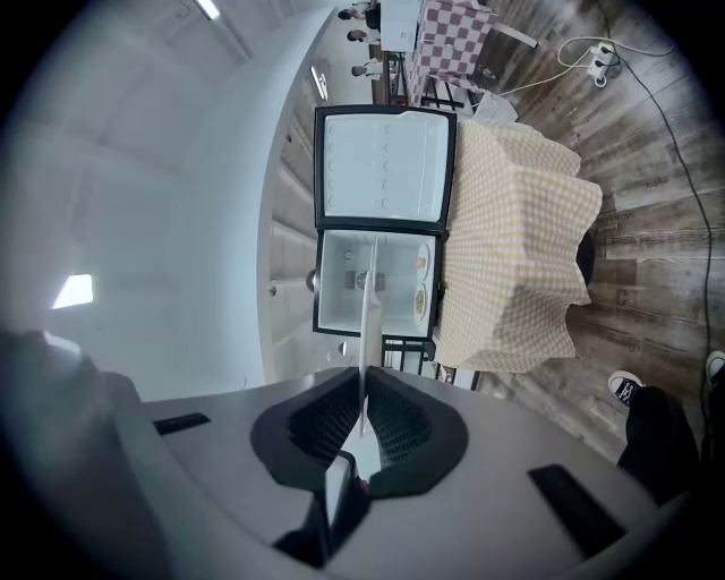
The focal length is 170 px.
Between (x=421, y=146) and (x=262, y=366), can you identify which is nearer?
(x=421, y=146)

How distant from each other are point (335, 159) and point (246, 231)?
1.490 meters

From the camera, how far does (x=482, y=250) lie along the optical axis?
36.9 cm

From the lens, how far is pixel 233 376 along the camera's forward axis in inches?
66.37

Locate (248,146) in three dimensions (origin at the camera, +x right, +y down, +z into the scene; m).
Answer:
(-1.312, -1.599, 1.412)

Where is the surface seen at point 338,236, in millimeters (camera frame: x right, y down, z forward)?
(-101, -201, 665)

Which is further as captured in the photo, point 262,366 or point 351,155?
point 262,366

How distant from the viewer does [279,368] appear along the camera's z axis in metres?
3.472

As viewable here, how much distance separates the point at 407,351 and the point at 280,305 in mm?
3216

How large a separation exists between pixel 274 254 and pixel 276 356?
2.336 metres

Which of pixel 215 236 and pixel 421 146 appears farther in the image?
pixel 215 236

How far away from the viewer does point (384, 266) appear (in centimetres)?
81.9

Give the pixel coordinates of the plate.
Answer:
(369, 305)

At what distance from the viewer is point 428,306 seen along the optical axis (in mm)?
611

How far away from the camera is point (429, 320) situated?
1.992ft

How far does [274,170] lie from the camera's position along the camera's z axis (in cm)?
153.6

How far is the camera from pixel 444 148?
413mm

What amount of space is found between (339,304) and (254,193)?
1556mm
